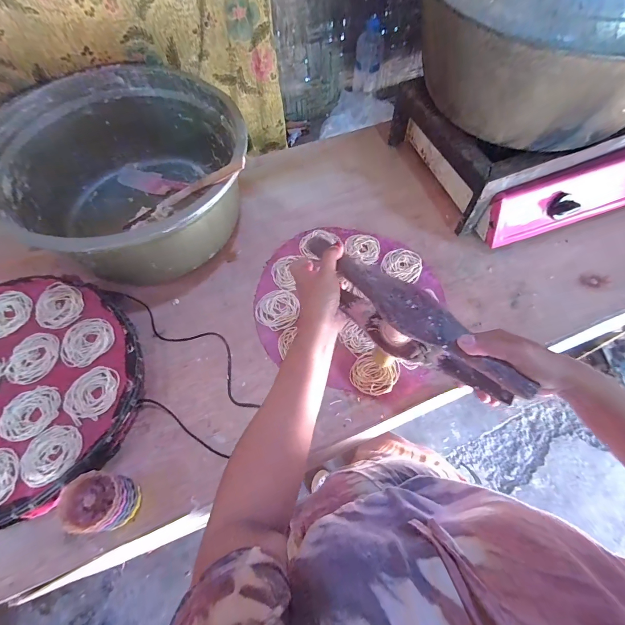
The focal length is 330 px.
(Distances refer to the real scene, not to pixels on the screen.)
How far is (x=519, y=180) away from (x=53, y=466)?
831 millimetres

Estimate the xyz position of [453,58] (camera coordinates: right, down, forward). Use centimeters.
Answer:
(21.4, -38.3, 50.8)

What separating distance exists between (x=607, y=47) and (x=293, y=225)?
50.0 centimetres

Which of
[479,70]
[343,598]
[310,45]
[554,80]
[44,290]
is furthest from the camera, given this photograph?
[310,45]

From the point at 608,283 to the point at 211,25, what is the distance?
90.3cm

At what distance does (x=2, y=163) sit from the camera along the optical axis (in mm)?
564

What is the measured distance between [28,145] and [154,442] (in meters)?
0.574

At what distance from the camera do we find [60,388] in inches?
19.01

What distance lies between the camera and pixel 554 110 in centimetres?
47.6

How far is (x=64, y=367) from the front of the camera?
495 mm

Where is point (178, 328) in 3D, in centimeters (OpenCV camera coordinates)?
(-23.2, 2.9, 57.1)

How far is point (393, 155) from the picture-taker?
795mm

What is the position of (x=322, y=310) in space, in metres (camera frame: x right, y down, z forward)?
(0.012, -0.002, 0.383)

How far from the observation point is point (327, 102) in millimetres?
969

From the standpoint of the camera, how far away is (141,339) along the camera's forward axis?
1.797ft

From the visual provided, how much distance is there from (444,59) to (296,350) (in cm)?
52.0

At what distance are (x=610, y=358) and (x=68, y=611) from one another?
2472 mm

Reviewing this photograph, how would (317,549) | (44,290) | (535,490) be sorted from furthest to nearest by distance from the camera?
(535,490), (44,290), (317,549)

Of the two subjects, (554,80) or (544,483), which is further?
(544,483)

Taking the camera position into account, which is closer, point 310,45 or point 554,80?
point 554,80

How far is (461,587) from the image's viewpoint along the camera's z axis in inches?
8.71

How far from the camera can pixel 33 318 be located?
0.538 m

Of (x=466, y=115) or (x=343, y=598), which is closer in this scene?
(x=343, y=598)
